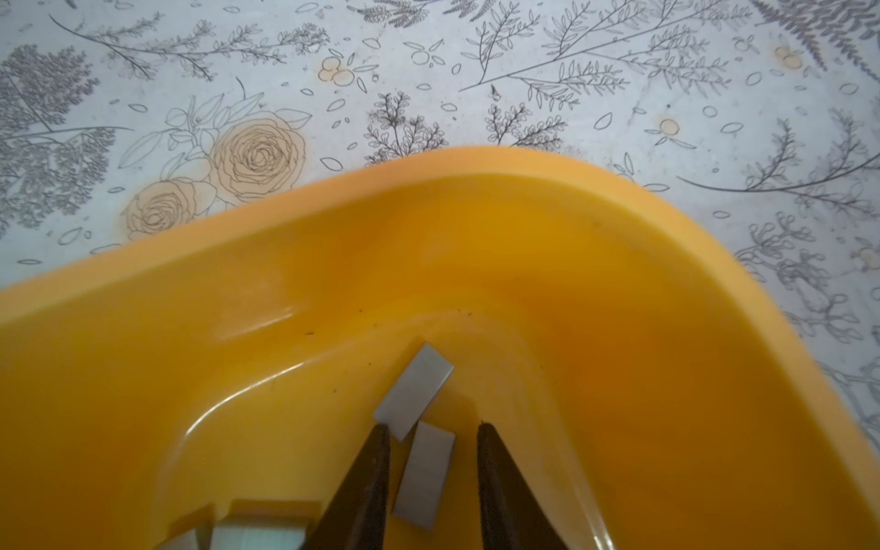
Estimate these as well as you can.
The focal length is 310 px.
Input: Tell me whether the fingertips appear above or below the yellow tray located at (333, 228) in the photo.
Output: below
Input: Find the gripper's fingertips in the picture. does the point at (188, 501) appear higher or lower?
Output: lower
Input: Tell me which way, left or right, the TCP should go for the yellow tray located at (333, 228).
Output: left
